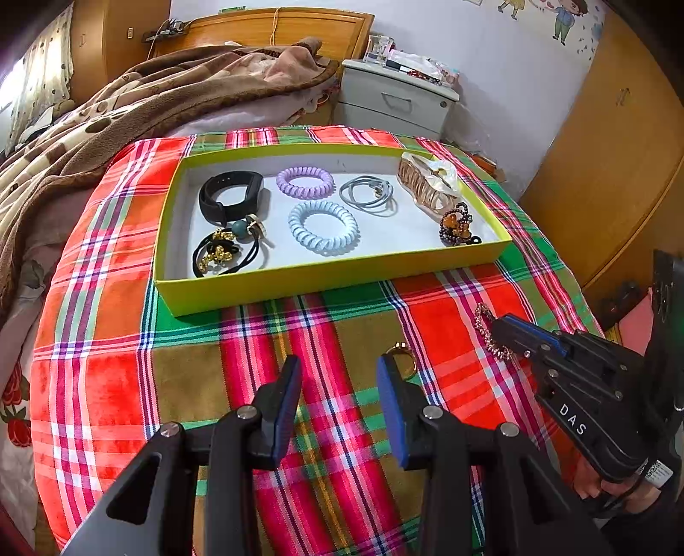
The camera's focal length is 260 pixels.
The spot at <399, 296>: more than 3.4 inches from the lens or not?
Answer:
yes
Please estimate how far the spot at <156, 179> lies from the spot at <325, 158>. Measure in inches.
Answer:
approximately 7.0 inches
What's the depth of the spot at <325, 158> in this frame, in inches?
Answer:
approximately 9.5 inches
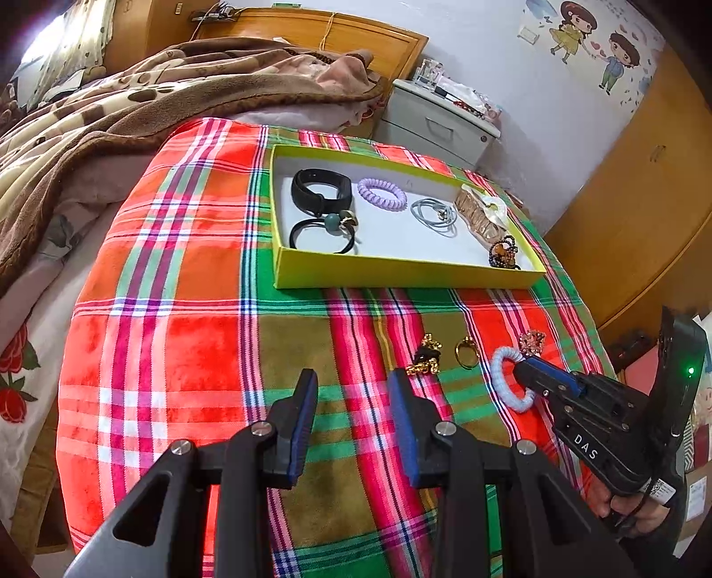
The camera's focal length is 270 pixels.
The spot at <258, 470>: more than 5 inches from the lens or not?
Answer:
no
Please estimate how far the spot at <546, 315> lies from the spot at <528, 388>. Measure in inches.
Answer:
approximately 4.8 inches
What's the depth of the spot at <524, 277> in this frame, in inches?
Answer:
approximately 9.4 inches
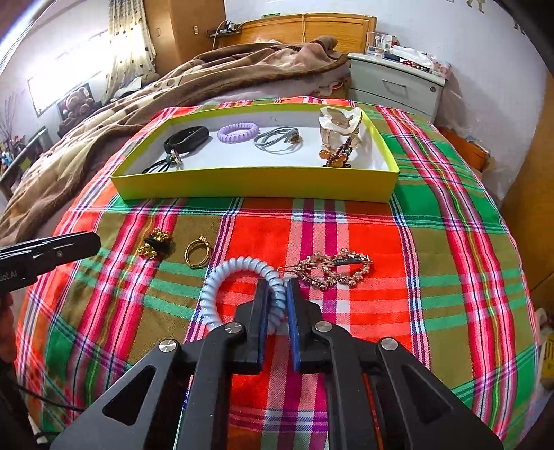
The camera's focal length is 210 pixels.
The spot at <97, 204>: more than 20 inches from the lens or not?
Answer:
no
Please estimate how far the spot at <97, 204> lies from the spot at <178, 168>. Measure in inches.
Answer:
approximately 4.8 inches
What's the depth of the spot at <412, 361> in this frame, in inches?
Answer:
approximately 2.1 inches
